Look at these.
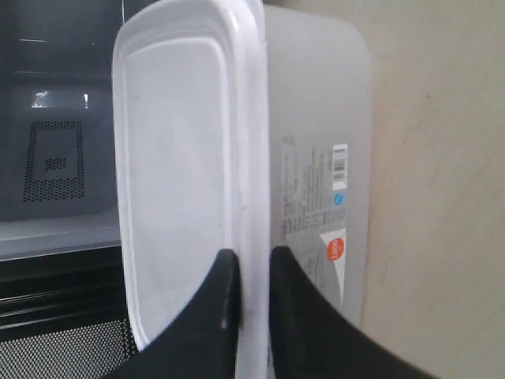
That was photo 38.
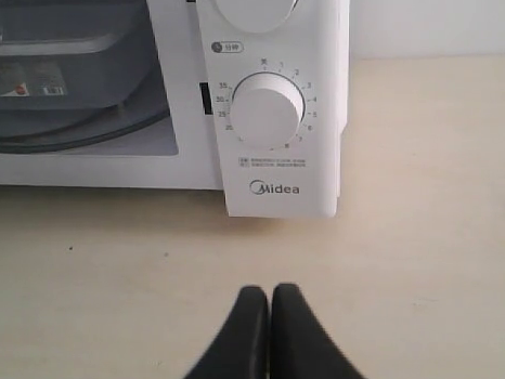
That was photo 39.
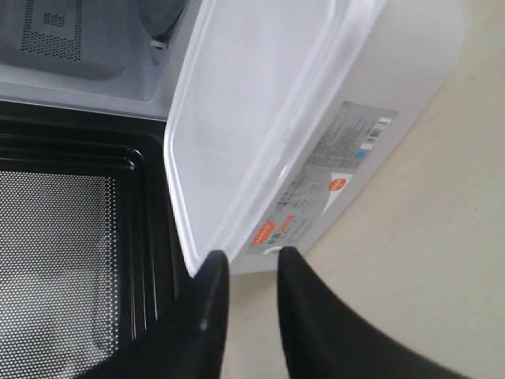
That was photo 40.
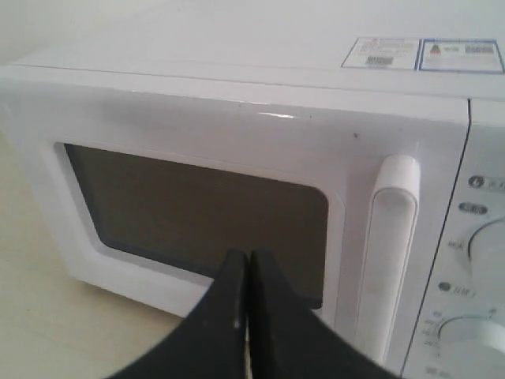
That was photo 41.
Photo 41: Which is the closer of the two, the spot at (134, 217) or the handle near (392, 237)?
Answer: the handle near (392, 237)
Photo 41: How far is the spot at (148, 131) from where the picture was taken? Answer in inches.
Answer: about 10.3 inches
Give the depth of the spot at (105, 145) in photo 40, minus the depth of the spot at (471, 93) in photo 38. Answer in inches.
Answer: 9.5 inches
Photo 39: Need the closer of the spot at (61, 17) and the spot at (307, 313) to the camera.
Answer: the spot at (307, 313)
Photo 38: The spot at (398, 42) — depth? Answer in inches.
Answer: about 5.7 inches
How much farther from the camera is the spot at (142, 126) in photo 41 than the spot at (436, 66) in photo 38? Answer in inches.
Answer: 5.2 inches
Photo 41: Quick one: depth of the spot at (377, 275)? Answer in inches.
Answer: about 8.1 inches
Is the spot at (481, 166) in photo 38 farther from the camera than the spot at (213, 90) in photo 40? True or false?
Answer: false
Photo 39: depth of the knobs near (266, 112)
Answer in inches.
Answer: about 12.6 inches
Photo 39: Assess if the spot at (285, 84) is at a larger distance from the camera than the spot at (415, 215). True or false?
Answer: false
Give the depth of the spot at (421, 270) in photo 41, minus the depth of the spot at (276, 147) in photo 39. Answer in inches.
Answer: -4.0 inches
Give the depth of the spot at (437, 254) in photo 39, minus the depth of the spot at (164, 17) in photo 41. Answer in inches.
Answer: -2.8 inches
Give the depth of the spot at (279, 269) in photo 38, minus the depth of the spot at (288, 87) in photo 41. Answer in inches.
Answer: -5.2 inches
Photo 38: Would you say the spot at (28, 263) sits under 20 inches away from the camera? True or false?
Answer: true
